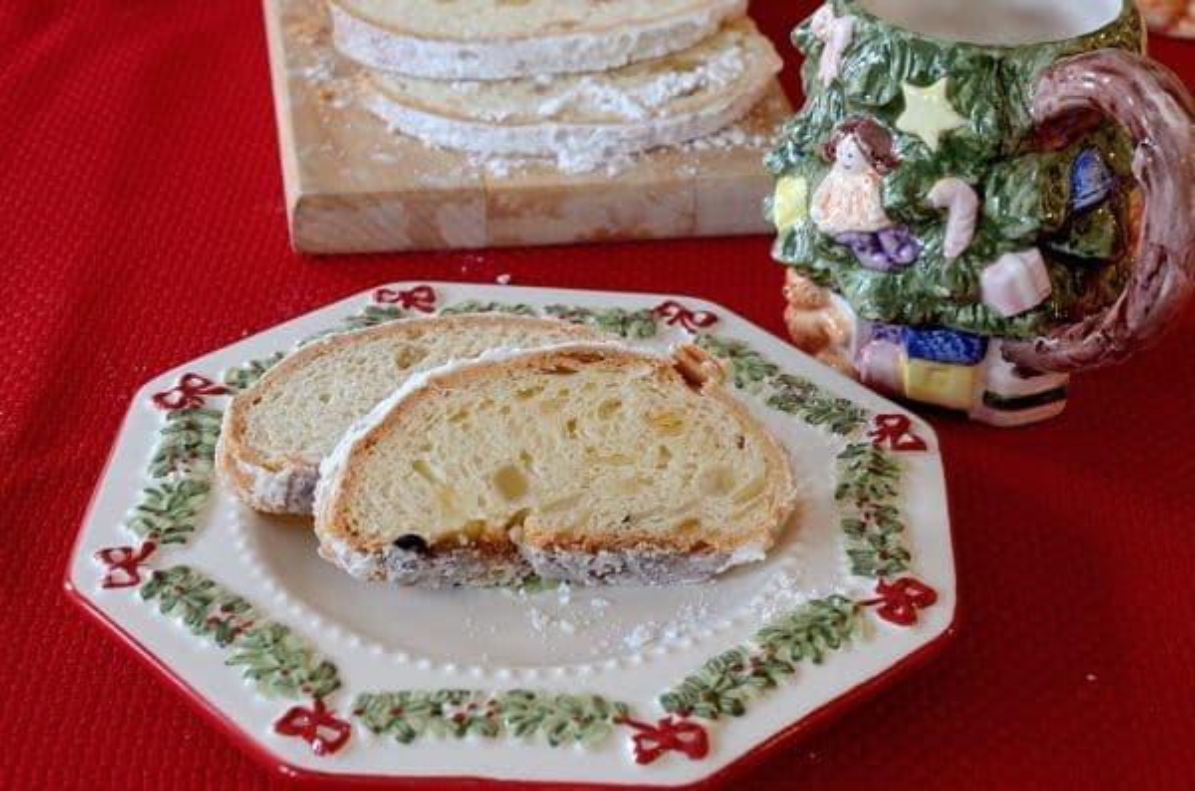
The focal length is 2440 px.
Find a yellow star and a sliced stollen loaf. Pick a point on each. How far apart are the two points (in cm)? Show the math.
Yellow star: at (929, 112), depth ≈ 62.0 cm
Sliced stollen loaf: at (554, 475), depth ≈ 59.9 cm
Offset across the image ≈ 13.1 cm
Depth offset = 62.0 - 59.9 = 2.1 cm
Distance = sqrt(offset across the image^2 + depth offset^2) = sqrt(13.1^2 + 2.1^2) = 13.3 cm
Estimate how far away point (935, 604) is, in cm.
57.8
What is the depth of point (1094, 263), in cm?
63.4
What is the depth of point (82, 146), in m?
0.831
